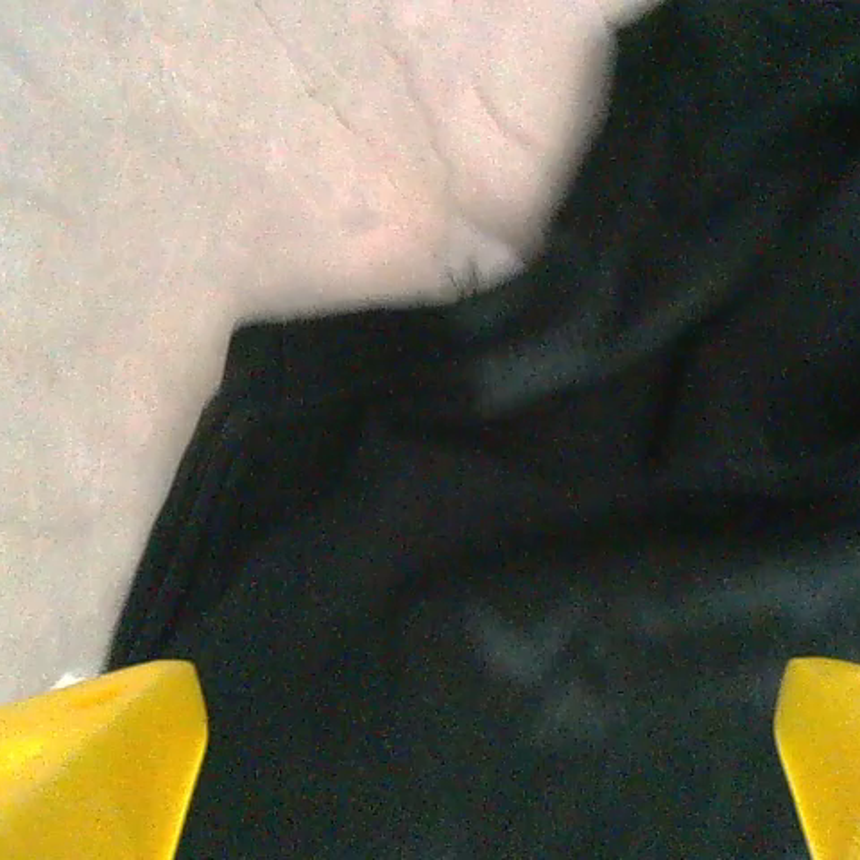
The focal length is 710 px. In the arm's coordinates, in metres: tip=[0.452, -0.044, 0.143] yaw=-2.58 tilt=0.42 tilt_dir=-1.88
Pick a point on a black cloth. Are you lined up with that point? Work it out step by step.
Black cloth: at (491, 559)
Where the gripper would land: (355, 483)
Gap right in the picture ≈ 0.040 m
Gap up in the picture ≈ -0.026 m
Picture right, in the arm's axes = (cos(yaw), sin(yaw)) = (cos(-2.58), sin(-2.58)) = (-0.846, -0.533)
Picture up, in the arm's axes = (-sin(yaw), cos(yaw)) = (0.533, -0.846)
Move = gap right × picture right + gap up × picture up = 0.040 × (-0.846, -0.533) + (-0.026) × (0.533, -0.846) = (-0.048, 0.001) m
New position = tip + move = (0.452, -0.044) + (-0.048, 0.001) = (0.404, -0.043) m
Length of the move = √((-0.048)² + 0.001²) = 0.048 m
Lined up (within 0.02 m)? 0.048 ≥ 0.02, so no
